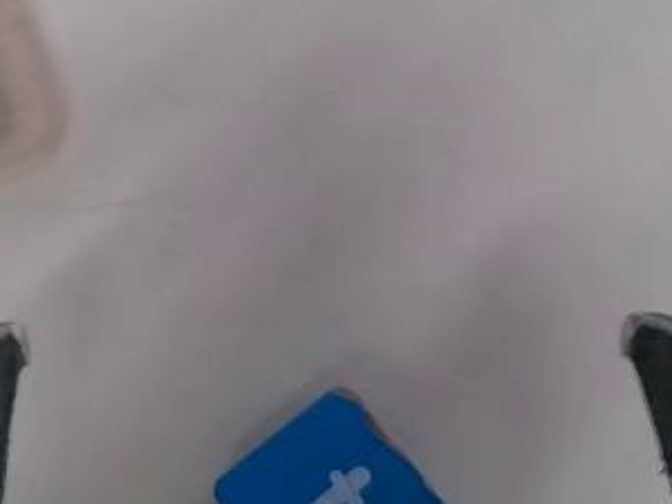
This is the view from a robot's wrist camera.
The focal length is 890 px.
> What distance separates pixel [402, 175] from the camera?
It's 17.5 cm away.
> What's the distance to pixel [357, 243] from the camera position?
About 16.9 cm.
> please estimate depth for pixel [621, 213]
The depth is 17.3 cm.
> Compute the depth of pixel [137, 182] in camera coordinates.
Roughly 17.2 cm from the viewpoint.
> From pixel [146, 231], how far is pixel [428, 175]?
Approximately 5.6 cm.
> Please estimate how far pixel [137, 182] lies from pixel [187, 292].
My estimate is 2.5 cm.
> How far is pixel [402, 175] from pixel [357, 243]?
Roughly 1.7 cm.
